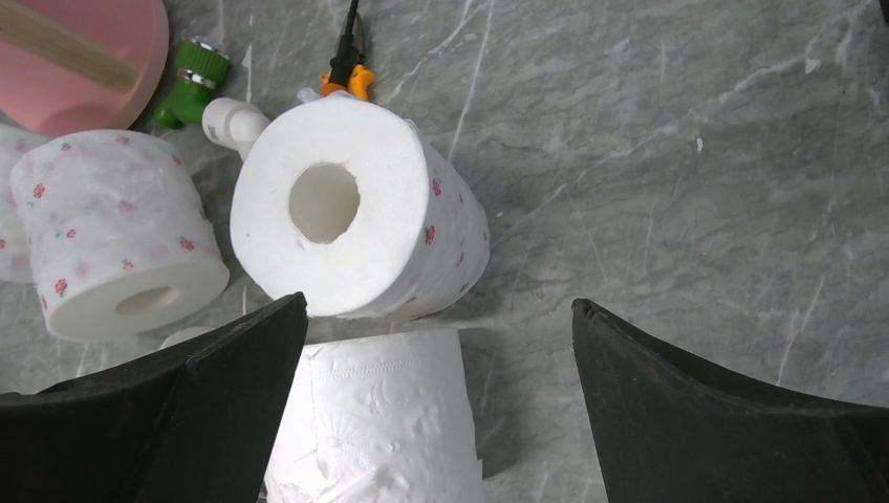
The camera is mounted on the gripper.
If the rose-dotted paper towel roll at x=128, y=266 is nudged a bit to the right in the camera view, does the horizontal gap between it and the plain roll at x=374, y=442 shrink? Yes
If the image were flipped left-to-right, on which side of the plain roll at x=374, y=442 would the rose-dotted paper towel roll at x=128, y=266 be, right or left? Right
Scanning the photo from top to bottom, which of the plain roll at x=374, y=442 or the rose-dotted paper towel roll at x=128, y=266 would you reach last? The plain roll
